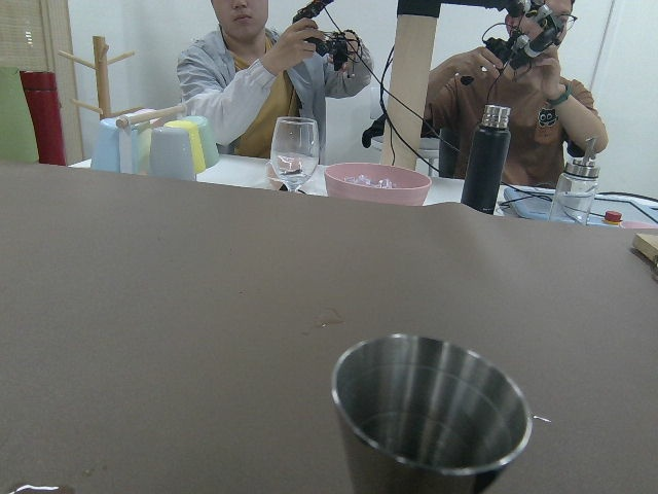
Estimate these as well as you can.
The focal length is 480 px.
Guess how far the black bottle seen at (486, 161) is from the lens. Round it. Answer: 95 cm
Depth comparison between the spot at pixel (523, 427) and the spot at pixel (343, 465): which is farther? Answer: The spot at pixel (343, 465)
Give the depth of the spot at pixel (19, 203) relative to the camera. Round it. Answer: 55 cm
the depth at the spot at pixel (518, 205)? Round it. Answer: 102 cm
Give the 3D distance separating the black bottle seen at (486, 161) and the spot at pixel (518, 205). Round it. Answer: 14 cm
For my depth test, please say which of the spot at pixel (283, 429) and the spot at pixel (593, 349) is the farther object. Answer: The spot at pixel (593, 349)
